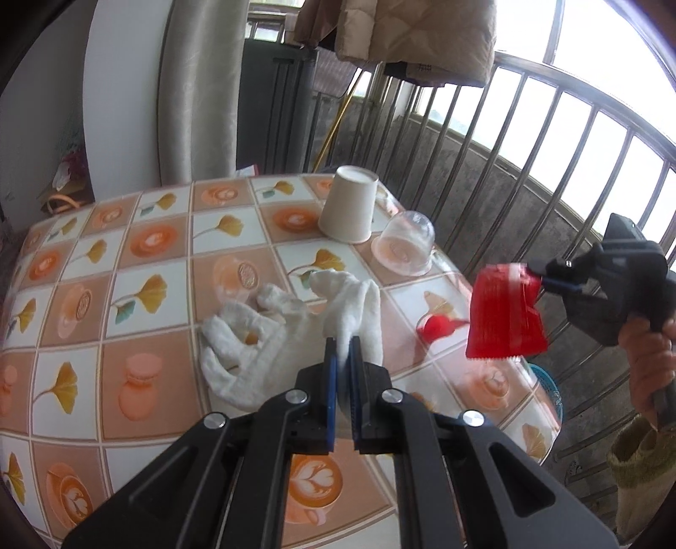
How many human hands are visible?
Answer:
There is one human hand visible.
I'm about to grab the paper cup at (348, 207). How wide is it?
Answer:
6.0 centimetres
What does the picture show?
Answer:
A black gripper reaches over a table with a patterned cover toward a white cloth item, with cups nearby and a hand holding another black gripper with a red packet on the right.
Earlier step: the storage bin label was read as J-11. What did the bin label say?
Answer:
The bin label said J-11.
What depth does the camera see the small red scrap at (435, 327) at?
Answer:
23.7 centimetres
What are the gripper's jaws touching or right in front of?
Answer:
A white cloth glove
